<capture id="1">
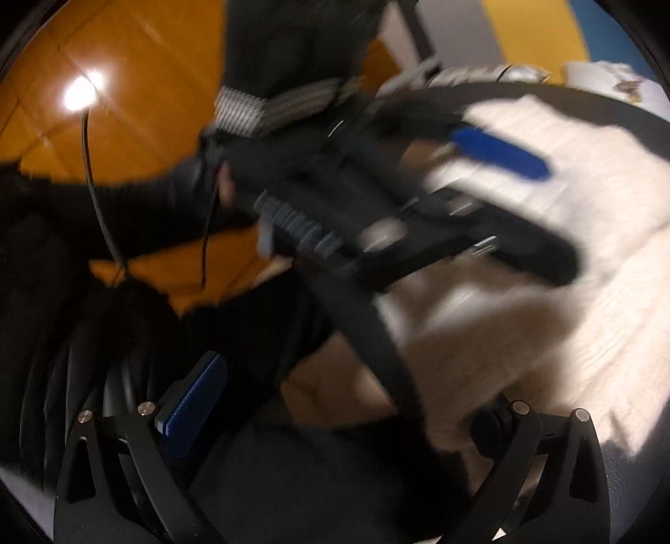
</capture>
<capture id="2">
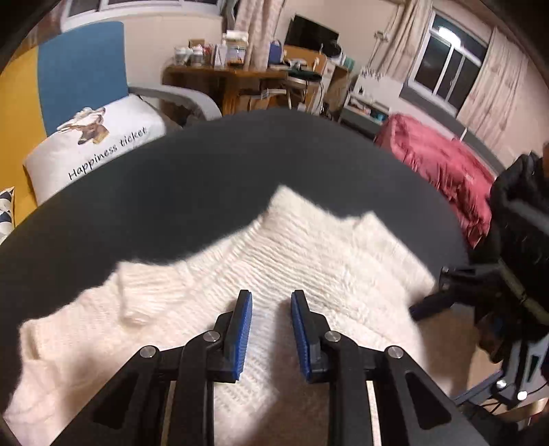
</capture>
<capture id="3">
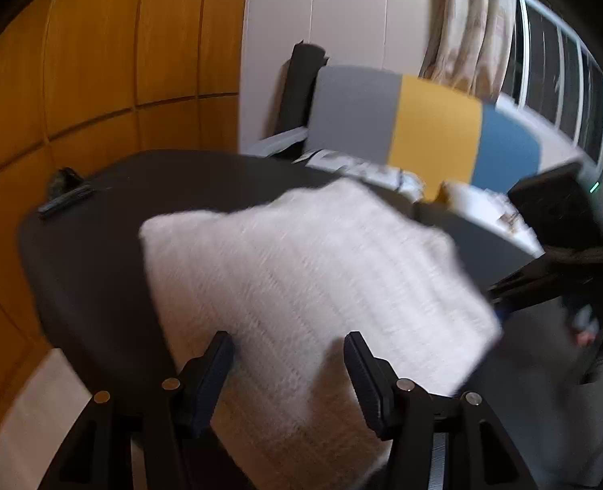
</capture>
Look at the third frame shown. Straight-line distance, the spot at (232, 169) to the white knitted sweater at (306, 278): 16.2 inches.
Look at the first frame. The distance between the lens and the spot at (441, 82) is 27.9 inches.
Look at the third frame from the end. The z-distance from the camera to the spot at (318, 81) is 3.3 inches.
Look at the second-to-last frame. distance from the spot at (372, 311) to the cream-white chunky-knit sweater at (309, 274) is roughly 2.2 inches
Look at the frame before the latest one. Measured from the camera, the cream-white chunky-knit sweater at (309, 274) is 5.7 inches away.
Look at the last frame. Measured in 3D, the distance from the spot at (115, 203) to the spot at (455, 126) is 48.1 inches.
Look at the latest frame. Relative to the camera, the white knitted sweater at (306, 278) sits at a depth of 6.2 inches.
